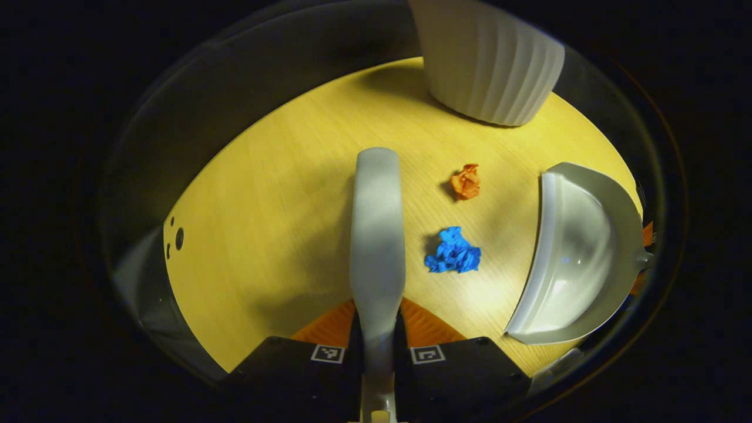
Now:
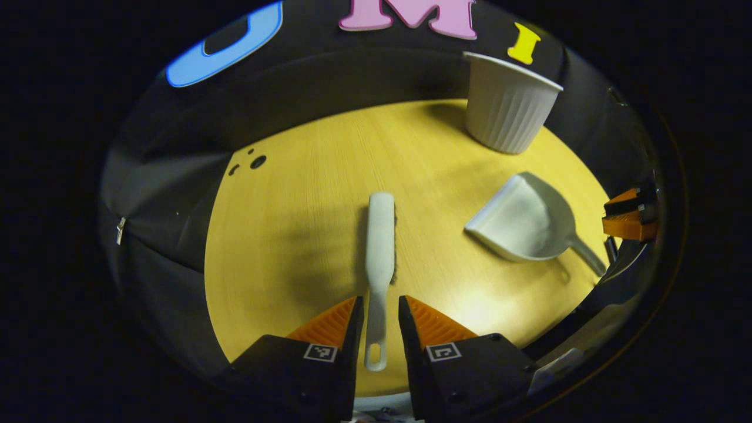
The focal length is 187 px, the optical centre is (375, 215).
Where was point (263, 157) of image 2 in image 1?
[181, 230]
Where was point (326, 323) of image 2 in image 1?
on the gripper
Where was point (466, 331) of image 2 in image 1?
on the gripper
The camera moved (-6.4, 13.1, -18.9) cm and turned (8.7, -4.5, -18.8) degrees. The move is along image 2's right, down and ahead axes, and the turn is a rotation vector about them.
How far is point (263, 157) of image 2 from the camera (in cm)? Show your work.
Match in image 1: (181, 230)
Lens distortion: too large to triangulate
Depth by eye ≈ 44.1 cm
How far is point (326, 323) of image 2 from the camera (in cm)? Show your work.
Match in image 1: it moves with the camera, so can't triangulate
Depth by eye ≈ 10.1 cm
